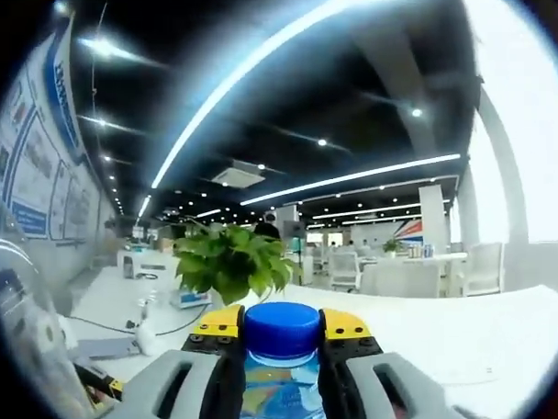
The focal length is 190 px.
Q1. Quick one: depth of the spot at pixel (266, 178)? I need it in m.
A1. Roughly 4.349 m

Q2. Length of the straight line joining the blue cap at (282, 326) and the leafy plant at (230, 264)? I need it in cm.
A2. Roughly 42.2 cm

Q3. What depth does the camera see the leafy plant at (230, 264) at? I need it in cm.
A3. Roughly 47.0 cm

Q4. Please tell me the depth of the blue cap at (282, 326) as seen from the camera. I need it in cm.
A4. Roughly 7.5 cm

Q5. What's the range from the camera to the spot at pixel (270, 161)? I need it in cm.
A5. Roughly 373.5 cm

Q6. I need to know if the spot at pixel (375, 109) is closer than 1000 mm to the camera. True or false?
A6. False

